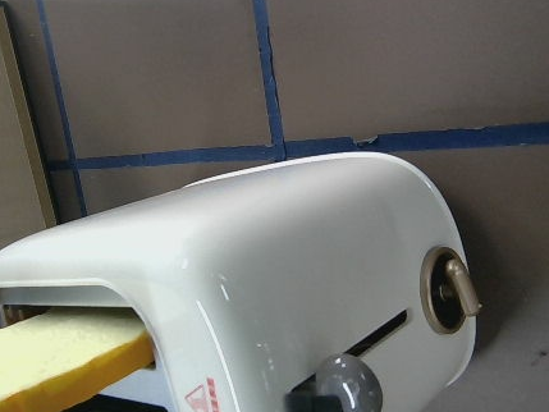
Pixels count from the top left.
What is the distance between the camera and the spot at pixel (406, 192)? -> approximately 27.6 centimeters
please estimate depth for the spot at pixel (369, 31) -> approximately 31.1 centimeters
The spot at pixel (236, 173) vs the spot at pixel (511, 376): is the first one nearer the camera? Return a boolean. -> false
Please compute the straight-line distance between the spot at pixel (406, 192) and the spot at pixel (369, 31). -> approximately 9.3 centimeters
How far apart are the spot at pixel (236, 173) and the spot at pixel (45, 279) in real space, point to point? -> approximately 16.2 centimeters
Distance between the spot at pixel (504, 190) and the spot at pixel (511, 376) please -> approximately 9.9 centimeters
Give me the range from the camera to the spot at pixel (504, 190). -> approximately 28.4 centimeters
